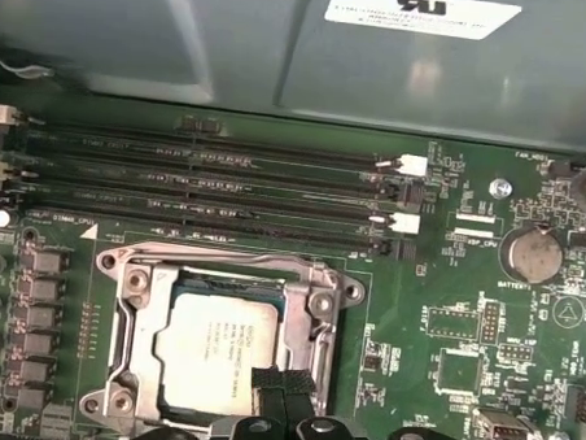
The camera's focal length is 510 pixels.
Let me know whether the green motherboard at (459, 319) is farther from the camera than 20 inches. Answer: no
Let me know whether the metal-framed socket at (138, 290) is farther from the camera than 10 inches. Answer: no
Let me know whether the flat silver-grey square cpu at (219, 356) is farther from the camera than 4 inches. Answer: yes
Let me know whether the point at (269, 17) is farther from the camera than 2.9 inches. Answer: yes
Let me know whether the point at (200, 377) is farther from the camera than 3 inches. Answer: yes
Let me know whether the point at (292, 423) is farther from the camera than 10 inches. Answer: no
